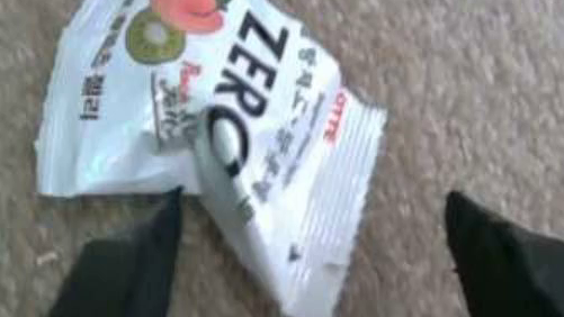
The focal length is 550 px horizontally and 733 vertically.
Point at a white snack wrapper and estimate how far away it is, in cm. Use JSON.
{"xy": [188, 87], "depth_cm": 13.3}
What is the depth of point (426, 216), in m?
0.149
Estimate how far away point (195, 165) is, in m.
0.136
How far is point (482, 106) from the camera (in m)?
0.163
